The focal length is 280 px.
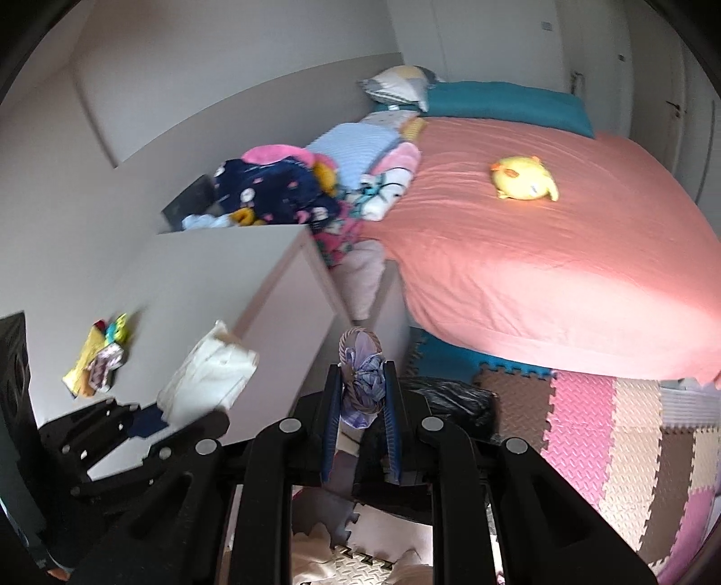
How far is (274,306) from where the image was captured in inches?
12.61

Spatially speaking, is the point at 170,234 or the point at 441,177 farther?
the point at 441,177

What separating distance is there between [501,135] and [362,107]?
81.7cm

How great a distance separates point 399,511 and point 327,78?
1.69m

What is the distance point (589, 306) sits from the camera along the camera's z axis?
0.55 m

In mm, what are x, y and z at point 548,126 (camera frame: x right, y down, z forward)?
(1105, -1059, 1106)

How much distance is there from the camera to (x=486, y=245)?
63.7 centimetres

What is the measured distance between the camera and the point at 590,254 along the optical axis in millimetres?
529

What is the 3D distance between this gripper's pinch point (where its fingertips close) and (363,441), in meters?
0.62

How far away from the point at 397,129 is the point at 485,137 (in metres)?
0.44

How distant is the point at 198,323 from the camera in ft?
0.92

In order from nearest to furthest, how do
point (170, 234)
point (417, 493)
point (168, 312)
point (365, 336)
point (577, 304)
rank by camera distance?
point (365, 336) < point (168, 312) < point (170, 234) < point (577, 304) < point (417, 493)

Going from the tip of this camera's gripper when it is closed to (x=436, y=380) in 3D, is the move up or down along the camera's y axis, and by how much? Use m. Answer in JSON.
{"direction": "down", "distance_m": 0.169}

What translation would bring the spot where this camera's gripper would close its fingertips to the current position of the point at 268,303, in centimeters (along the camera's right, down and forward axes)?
(-11.1, -3.7, 18.0)

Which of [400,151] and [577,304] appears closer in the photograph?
[577,304]

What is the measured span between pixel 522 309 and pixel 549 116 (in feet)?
4.49

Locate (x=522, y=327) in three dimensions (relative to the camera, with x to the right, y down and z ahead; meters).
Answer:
(0.460, 0.068, 0.702)

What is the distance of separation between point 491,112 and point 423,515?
1.89 meters

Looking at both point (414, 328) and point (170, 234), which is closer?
point (170, 234)

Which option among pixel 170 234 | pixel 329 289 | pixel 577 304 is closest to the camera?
pixel 329 289

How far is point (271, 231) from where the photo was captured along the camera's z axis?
363 millimetres

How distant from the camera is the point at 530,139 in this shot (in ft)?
3.28

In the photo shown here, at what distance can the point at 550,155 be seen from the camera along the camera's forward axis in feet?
2.85

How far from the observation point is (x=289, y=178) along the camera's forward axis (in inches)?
21.52

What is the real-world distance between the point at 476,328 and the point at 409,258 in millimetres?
300

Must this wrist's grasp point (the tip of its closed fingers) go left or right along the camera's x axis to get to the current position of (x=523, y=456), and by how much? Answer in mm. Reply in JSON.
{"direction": "right", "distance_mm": 43}

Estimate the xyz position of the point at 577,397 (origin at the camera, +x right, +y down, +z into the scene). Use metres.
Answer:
(0.759, 0.330, 0.713)
